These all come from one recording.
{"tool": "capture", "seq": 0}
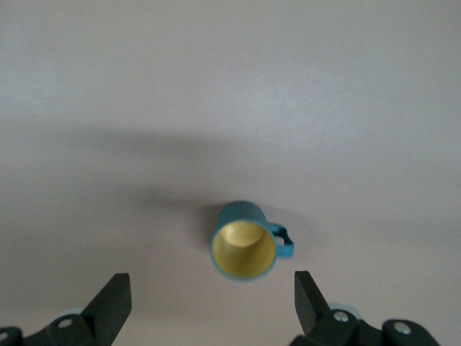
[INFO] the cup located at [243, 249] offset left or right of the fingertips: right 1.2in
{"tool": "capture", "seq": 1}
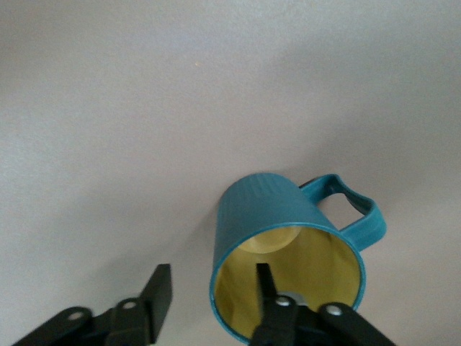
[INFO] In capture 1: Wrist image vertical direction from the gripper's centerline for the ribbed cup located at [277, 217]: up
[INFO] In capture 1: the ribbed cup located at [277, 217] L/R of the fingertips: right
